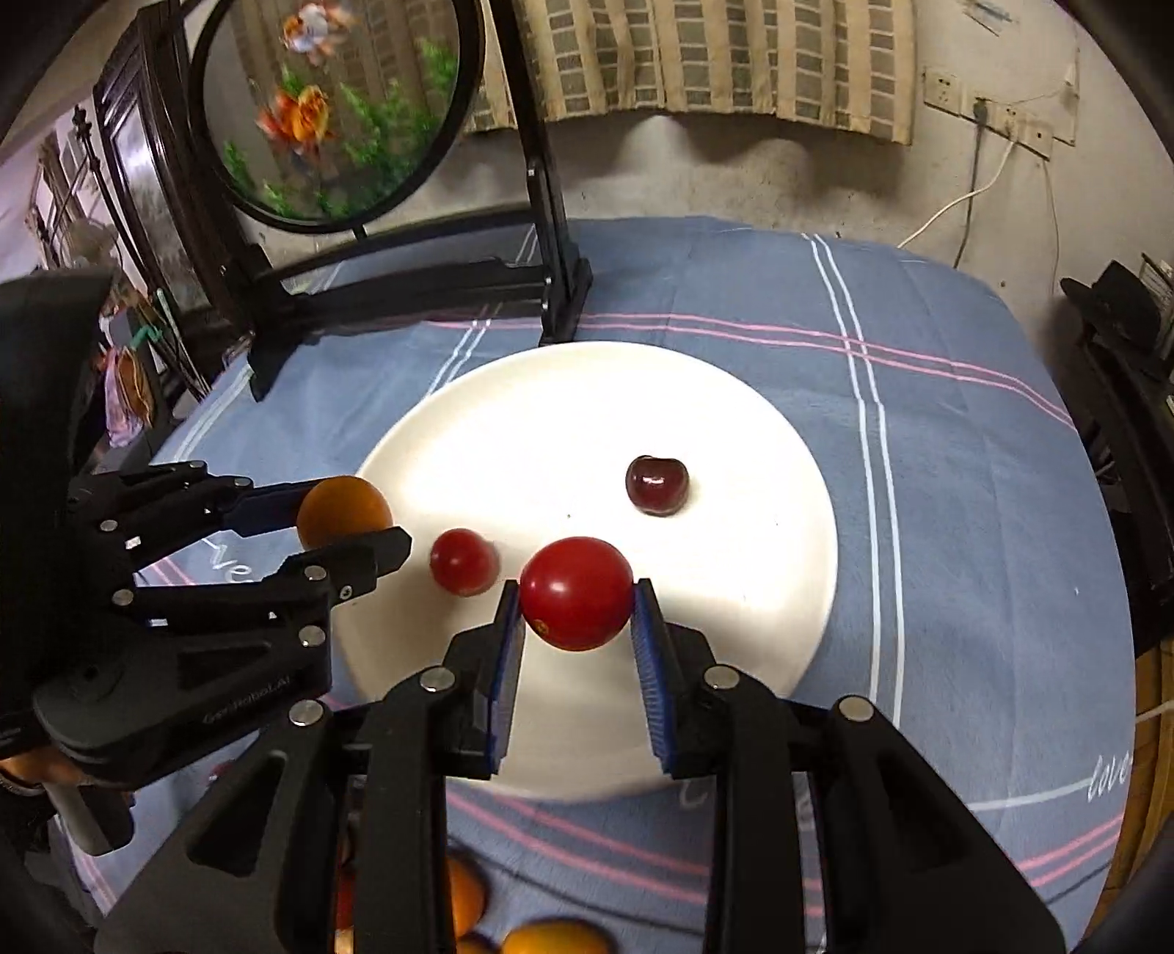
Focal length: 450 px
Tapping the red tomato at pixel <577, 584> on its left side as the camera sees it: will that move the red tomato at pixel <577, 584> away from the orange at pixel <340, 508>? -> yes
Shove the red tomato at pixel <577, 584> toward the orange at pixel <340, 508>: does it go left or right in this picture? -> left
